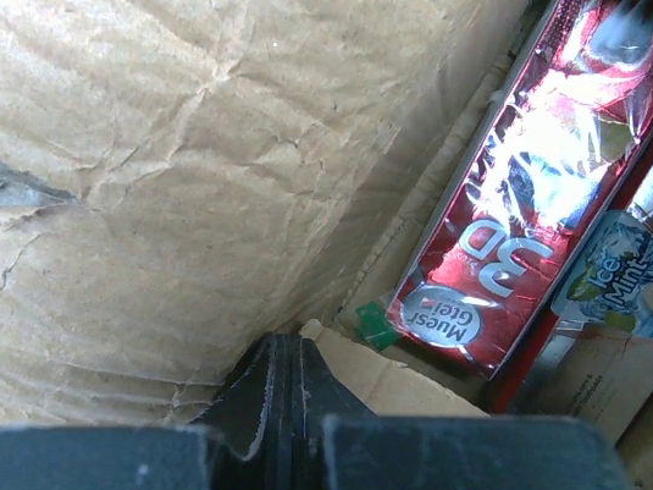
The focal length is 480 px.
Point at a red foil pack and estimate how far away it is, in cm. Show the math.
Pixel: (608, 62)
Edges: (487, 127), (610, 199)
Apparent span = √((610 − 487)² + (199 − 127)²) = 143 px
True span ≈ 5.7 cm
Depth = focal length × true span / apparent span = 480 × 5.7 / 143 = 19.1 cm
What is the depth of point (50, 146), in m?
0.101
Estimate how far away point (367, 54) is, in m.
0.105
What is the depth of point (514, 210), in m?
0.198
